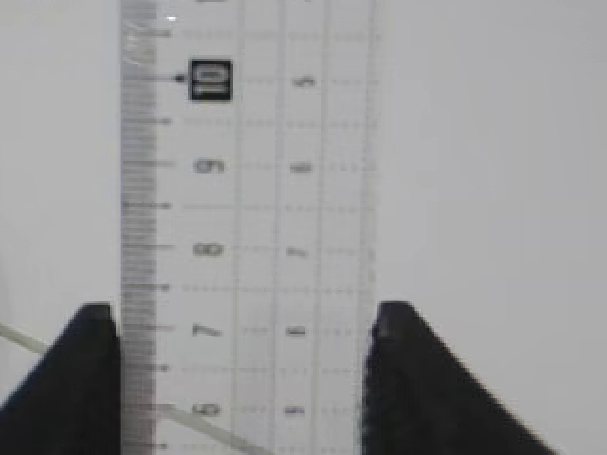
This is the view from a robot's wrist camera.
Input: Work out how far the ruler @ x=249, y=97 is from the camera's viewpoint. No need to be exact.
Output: 11 cm
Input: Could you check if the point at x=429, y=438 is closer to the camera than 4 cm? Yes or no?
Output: No
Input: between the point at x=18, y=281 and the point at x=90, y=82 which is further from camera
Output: The point at x=90, y=82
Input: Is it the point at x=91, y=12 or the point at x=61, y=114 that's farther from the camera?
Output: The point at x=91, y=12
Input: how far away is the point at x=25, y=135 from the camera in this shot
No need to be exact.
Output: 42 cm
